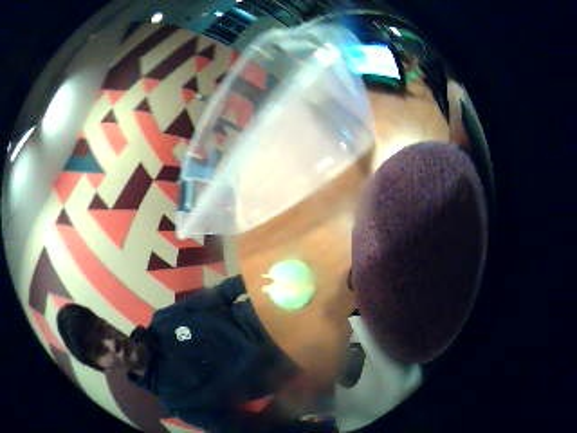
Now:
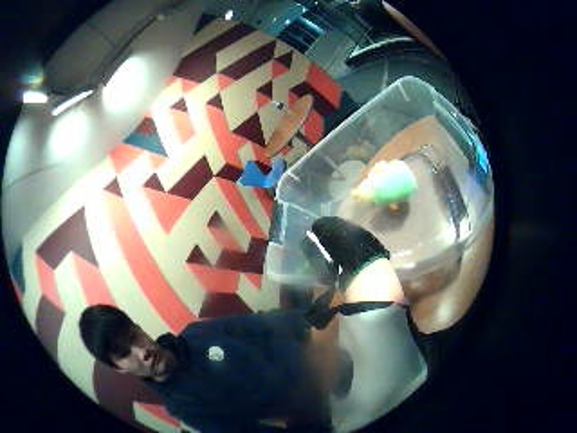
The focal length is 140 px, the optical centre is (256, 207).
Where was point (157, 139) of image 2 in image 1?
[93, 158]
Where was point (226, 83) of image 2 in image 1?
[152, 86]
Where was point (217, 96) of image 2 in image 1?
[144, 100]
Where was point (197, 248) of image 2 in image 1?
[154, 254]
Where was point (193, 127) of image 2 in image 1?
[125, 136]
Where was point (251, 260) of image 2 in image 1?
[209, 251]
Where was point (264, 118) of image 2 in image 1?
[193, 112]
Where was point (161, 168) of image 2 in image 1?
[101, 186]
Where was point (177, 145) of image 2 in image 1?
[112, 158]
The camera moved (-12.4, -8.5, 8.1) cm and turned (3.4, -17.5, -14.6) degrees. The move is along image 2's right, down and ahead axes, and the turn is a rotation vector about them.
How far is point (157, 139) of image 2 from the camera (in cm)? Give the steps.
Match in image 1: (93, 158)
Lens distortion: too large to triangulate
Depth by eye ≈ 150.4 cm
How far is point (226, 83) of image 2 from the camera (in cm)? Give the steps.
Match in image 1: (152, 86)
Lens distortion: too large to triangulate
Depth by eye ≈ 159.9 cm
